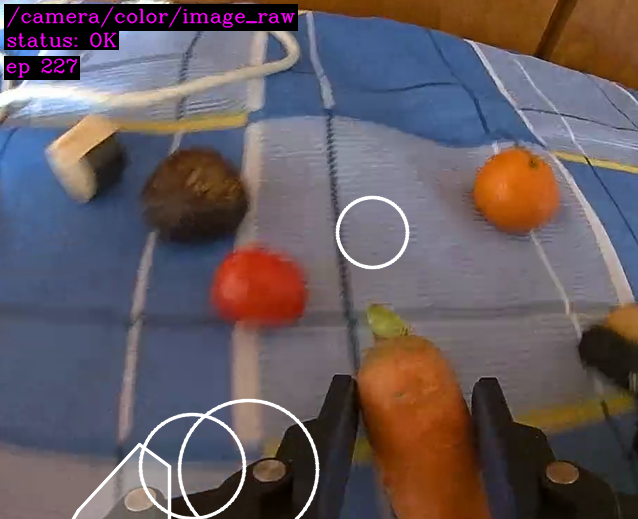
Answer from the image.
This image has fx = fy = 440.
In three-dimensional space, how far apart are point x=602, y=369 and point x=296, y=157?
16 cm.
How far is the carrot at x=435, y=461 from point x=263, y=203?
12 cm.
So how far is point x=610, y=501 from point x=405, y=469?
5 cm.
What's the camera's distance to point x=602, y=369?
13 cm.
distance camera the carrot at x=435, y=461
9 cm.
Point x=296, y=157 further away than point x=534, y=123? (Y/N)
N.
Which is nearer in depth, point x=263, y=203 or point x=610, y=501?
Point x=610, y=501.
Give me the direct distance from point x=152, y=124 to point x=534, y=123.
23 cm.
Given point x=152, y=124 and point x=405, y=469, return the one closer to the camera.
Point x=405, y=469.
